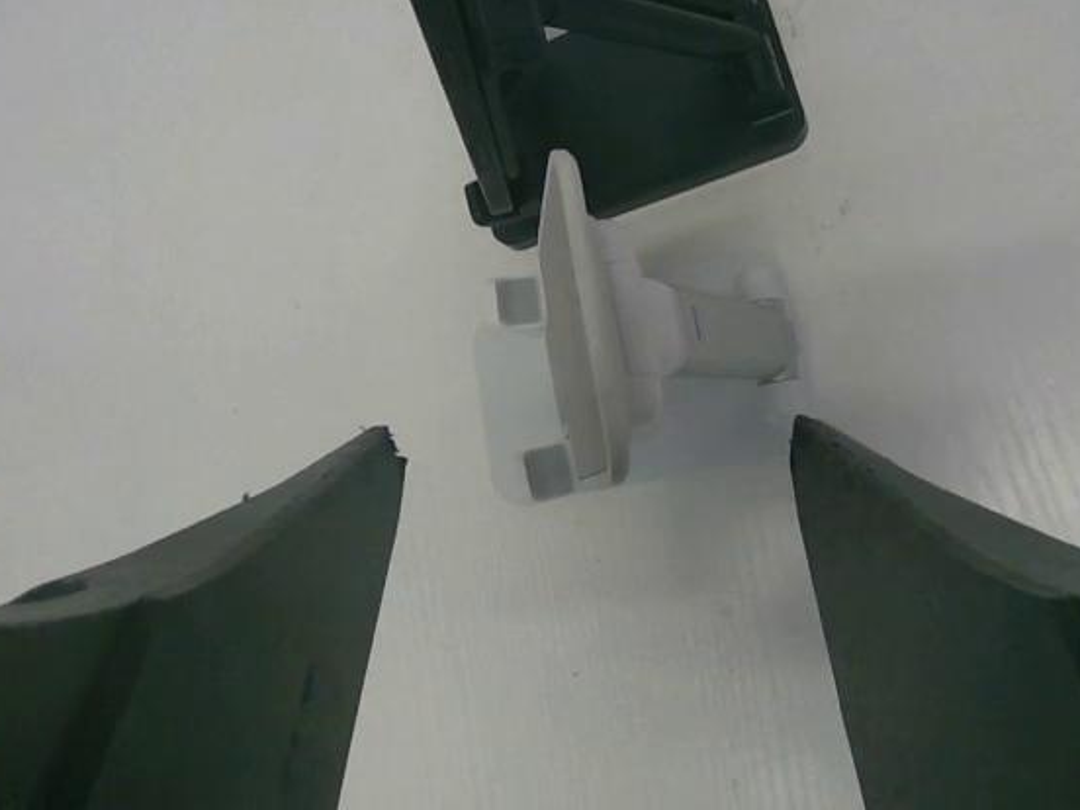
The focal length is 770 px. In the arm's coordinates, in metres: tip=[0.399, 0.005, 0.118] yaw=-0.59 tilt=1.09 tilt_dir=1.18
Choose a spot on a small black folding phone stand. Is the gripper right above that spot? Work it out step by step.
Small black folding phone stand: at (664, 87)
Spot straight below the gripper: (596, 440)
Offset right in the image ≈ -0.012 m, ignoring height (the point only appears right of the landing spot because of the viewpoint)
Offset up in the image ≈ 0.124 m
Image right, in the arm's axes = (cos(yaw), sin(yaw)) = (cos(-0.59), sin(-0.59)) = (0.831, -0.556)
Image up, in the arm's axes = (-sin(yaw), cos(yaw)) = (0.556, 0.831)
Move = offset right * image right + offset up * image up = -0.012 * (0.831, -0.556) + 0.124 * (0.556, 0.831) = (0.059, 0.110) m
New position = tip + move = (0.399, 0.005) + (0.059, 0.110) = (0.458, 0.115) m
Length of the move = sqrt(0.059^2 + 0.110^2) = 0.125 m
Lined up (within 0.02 m)? 0.125 >= 0.02, so no
